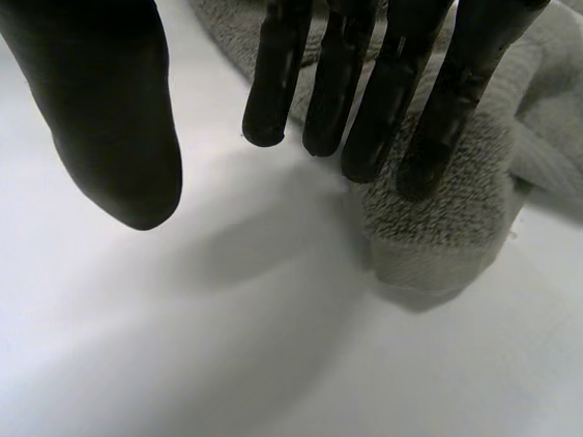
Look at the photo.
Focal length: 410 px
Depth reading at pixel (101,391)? Around 141 millimeters.
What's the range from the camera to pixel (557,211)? Around 238 millimeters.
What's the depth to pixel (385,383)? Around 160 millimeters.
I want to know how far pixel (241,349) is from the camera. Around 157 millimeters.
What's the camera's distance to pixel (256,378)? Around 153 millimeters.
